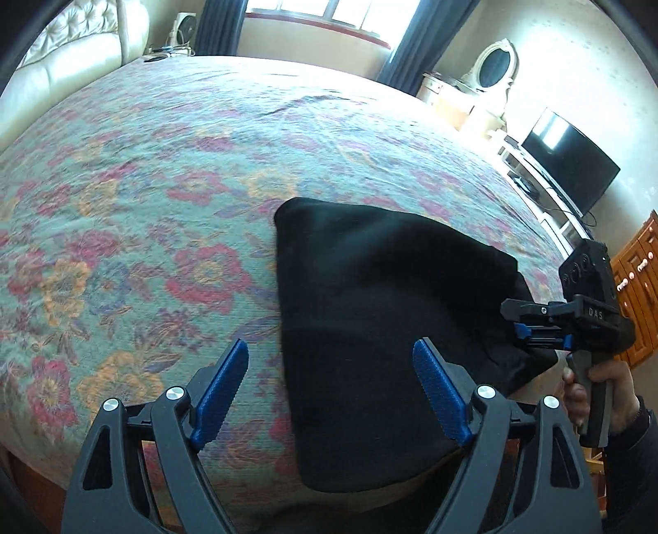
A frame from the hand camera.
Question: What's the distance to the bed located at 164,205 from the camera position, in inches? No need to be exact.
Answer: 9in

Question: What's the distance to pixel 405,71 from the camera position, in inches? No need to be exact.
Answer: 86in

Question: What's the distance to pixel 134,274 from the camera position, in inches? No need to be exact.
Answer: 7in

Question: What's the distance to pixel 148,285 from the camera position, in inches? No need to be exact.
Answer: 7in

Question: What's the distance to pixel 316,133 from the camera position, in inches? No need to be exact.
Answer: 17in

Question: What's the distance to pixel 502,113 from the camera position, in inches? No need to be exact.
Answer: 67in

